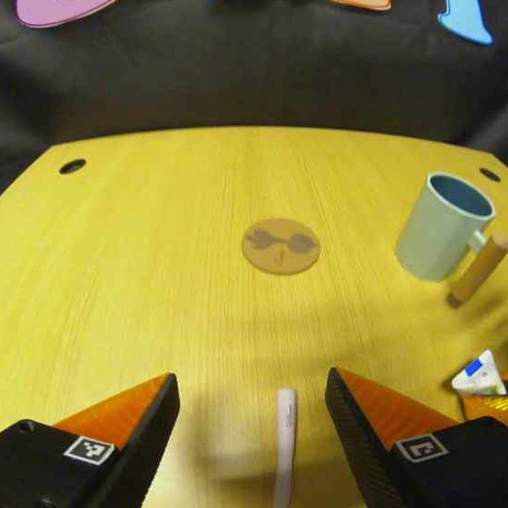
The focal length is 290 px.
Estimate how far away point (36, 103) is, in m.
0.424
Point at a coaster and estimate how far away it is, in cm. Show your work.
Position in the image: (278, 242)
Endpoints: (242, 246), (319, 246)
Apparent size = 319 - 242 = 77 px
Real size ≈ 7.8 cm
Depth = focal length × real size / apparent size = 290 × 7.8 / 77 = 29.4 cm
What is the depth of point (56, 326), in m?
0.214
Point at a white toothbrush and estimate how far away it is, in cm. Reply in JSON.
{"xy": [287, 399], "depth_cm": 17.6}
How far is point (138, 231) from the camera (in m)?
0.306
